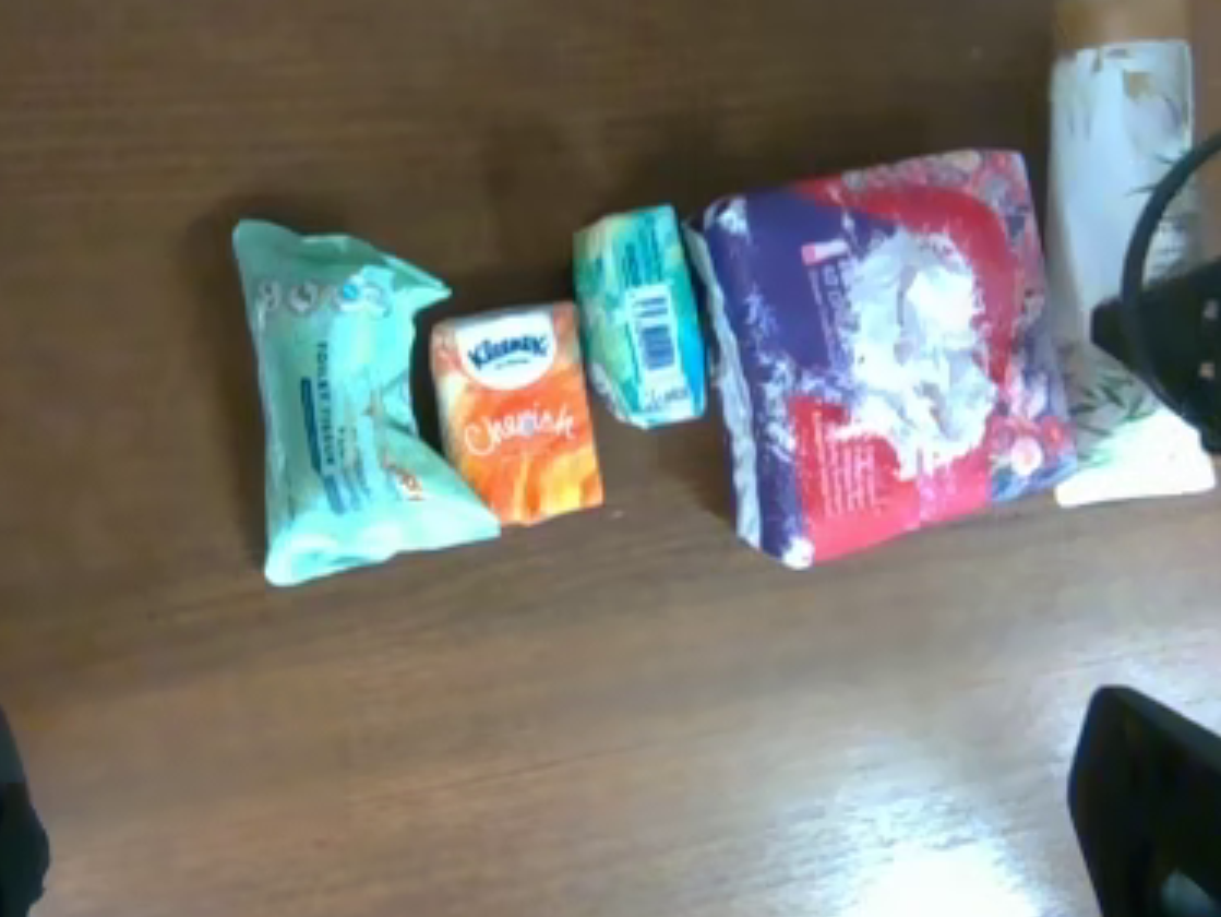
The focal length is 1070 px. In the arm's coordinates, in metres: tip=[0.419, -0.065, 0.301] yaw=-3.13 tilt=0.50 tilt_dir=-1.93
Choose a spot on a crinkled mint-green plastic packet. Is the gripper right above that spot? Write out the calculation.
Crinkled mint-green plastic packet: at (368, 496)
Where the gripper would land: (394, 482)
Error right in the picture ~ -0.009 m
Error up in the picture ~ -0.005 m
Picture right, in the arm's axes = (cos(yaw), sin(yaw)) = (cos(-3.13), sin(-3.13)) = (-1.000, -0.012)
Picture up, in the arm's axes = (-sin(yaw), cos(yaw)) = (0.012, -1.000)
Move = error right * picture right + error up * picture up = -0.009 * (-1.000, -0.012) + (-0.005) * (0.012, -1.000) = (0.009, 0.005) m
Target = tip + move = (0.419, -0.065) + (0.009, 0.005) = (0.428, -0.060) m
Length of the move = sqrt(0.009**2 + 0.005**2) = 0.010 m
Lined up (within 0.02 m)? 0.010 < 0.02, so yes
